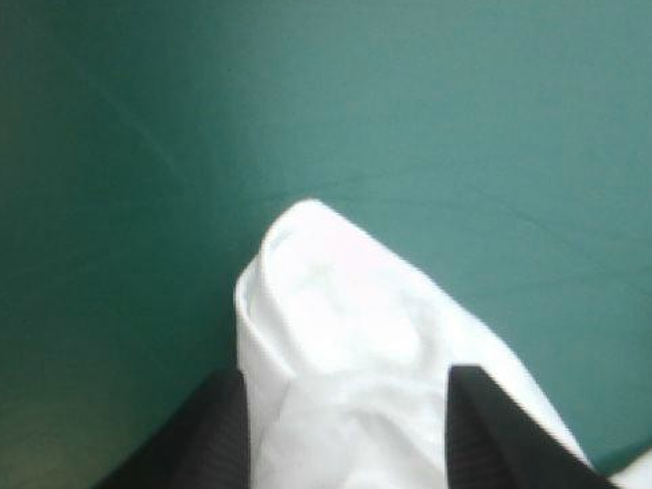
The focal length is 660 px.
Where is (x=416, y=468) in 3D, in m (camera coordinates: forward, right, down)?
(0.182, 0.025, 0.061)

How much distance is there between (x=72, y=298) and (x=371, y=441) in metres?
0.102

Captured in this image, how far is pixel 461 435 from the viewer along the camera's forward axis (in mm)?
103

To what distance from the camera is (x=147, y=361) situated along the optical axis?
207 millimetres

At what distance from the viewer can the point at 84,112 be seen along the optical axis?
21.6cm

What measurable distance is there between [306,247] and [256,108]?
0.053 meters

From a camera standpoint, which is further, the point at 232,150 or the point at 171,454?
the point at 232,150

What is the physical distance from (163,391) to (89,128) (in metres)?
0.087

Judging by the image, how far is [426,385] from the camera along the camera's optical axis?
185mm

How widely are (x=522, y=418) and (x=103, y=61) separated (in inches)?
7.08

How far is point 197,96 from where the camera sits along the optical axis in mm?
216

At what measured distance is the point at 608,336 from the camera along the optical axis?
20.5 centimetres

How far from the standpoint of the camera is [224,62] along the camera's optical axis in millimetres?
218

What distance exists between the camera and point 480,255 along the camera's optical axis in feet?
0.683

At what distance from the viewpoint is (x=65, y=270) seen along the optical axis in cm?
21.0

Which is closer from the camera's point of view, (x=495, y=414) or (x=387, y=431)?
(x=495, y=414)

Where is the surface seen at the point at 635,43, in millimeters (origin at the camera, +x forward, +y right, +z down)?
(215, 100, -65)

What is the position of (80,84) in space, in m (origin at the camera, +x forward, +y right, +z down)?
(0.218, -0.079, -0.052)

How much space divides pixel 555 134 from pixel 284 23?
9.5 centimetres

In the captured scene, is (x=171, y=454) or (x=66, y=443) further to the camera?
(x=66, y=443)
